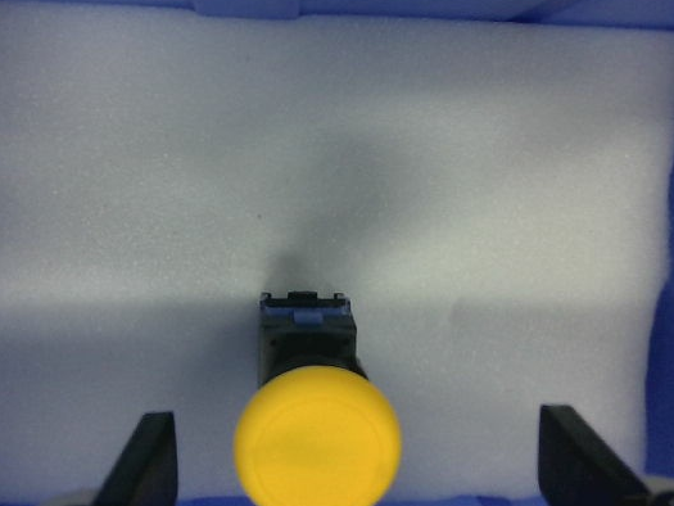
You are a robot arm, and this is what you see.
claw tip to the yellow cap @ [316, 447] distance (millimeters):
13
